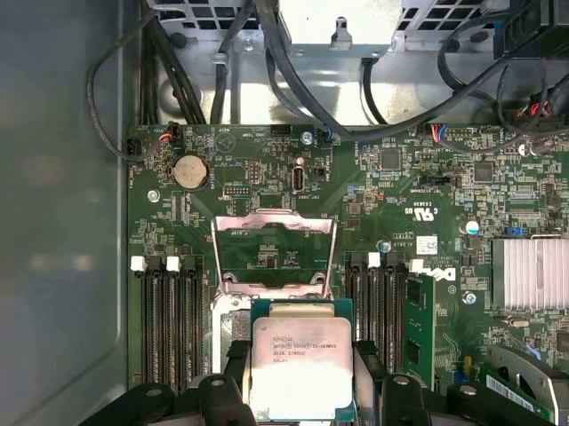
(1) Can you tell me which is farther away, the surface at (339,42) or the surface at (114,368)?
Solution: The surface at (114,368) lies farther out.
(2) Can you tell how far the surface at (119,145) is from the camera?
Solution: I'd estimate 20.9 cm.
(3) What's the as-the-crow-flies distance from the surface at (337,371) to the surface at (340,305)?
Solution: The distance is about 2.8 cm.
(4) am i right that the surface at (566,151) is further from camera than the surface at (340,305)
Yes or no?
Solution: yes
